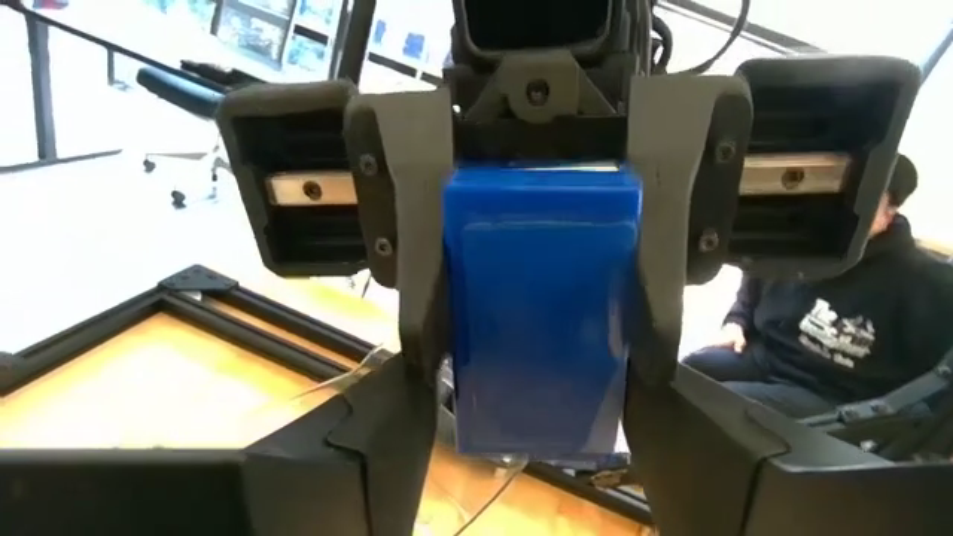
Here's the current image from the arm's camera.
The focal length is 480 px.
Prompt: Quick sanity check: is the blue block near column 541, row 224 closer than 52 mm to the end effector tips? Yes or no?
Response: Yes

